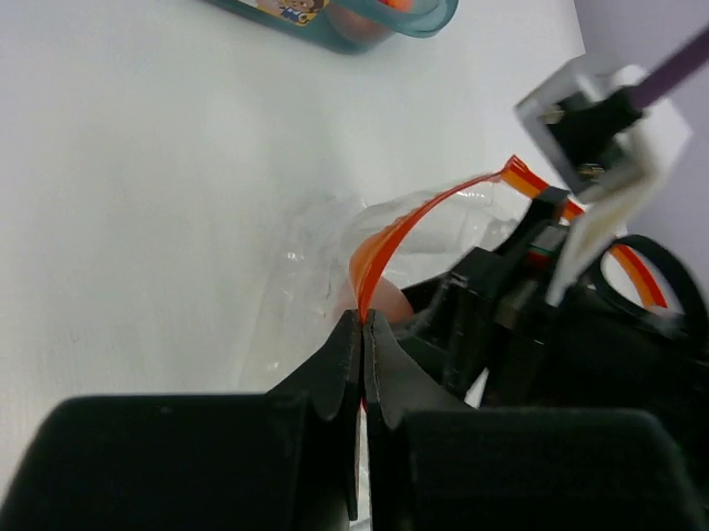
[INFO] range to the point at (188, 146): 29.9 cm
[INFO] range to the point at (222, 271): 29.6 cm
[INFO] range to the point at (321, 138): 36.2 cm
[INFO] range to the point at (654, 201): 64.2 cm
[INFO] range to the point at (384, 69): 41.8 cm
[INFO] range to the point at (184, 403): 3.4 cm
